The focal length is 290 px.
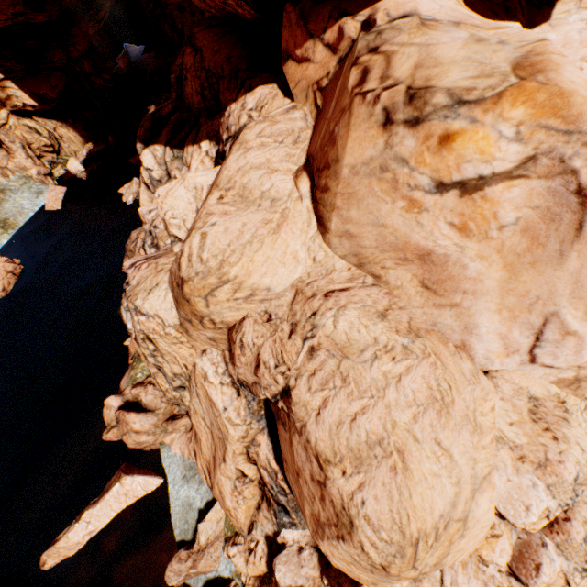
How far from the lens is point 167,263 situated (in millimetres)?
9789

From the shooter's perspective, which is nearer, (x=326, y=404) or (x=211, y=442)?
(x=326, y=404)

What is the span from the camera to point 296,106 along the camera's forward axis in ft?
30.0

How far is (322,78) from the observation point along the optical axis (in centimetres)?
841

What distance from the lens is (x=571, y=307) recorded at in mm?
5066

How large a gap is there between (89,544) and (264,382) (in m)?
11.8

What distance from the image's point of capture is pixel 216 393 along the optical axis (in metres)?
8.55

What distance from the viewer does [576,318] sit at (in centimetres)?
510

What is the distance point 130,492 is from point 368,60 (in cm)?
1639

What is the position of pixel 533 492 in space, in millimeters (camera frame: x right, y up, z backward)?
(4134, -3422, -5059)

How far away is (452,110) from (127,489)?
1593 cm

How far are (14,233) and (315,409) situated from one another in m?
30.8

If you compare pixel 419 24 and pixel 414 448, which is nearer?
pixel 414 448

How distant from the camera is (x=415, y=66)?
5816 millimetres

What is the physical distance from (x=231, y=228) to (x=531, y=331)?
6651 mm

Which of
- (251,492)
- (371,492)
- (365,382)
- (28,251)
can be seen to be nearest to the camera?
(371,492)

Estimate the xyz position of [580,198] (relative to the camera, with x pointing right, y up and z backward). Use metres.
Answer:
(4.34, 1.44, -4.44)

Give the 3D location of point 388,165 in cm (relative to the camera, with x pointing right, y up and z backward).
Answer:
(184, 248, -569)

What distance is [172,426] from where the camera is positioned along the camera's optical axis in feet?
40.0

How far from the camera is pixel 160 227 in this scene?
13.2m

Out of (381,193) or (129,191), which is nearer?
(381,193)

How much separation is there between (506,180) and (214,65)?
632 inches

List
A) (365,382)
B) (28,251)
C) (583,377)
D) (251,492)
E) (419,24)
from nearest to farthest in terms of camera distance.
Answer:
(365,382), (583,377), (419,24), (251,492), (28,251)
